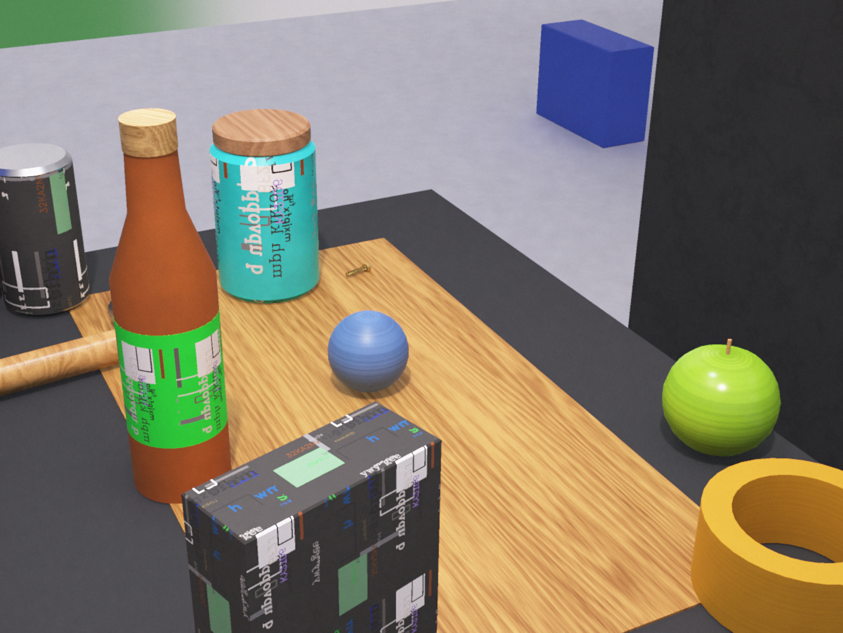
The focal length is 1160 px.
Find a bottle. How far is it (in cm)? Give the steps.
Pixel: (166, 321)
Edge pixels: (112, 311), (218, 300)
Apparent size = sqrt((218 - 112)^2 + (311 - 300)^2) = 107 px
Real size: about 5.9 cm
Distance from the camera = focal length * real size / apparent size = 1160 * 5.9 / 107 = 64.0 cm
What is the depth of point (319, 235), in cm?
105.6
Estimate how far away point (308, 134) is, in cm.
89.3
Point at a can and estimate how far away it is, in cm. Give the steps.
Pixel: (41, 231)
Edge pixels: (26, 144), (49, 316)
Apparent size = sqrt((49 - 26)^2 + (316 - 144)^2) = 174 px
Real size: about 13.3 cm
Distance from the camera = focal length * real size / apparent size = 1160 * 13.3 / 174 = 88.7 cm
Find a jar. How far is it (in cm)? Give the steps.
Pixel: (265, 205)
Edge pixels: (259, 109), (271, 302)
Apparent size = sqrt((271 - 259)^2 + (302 - 109)^2) = 193 px
Real size: about 15.3 cm
Distance from the camera = focal length * real size / apparent size = 1160 * 15.3 / 193 = 92.0 cm
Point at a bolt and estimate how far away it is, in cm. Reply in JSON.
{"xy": [364, 268], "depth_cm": 98.2}
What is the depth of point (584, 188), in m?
3.589
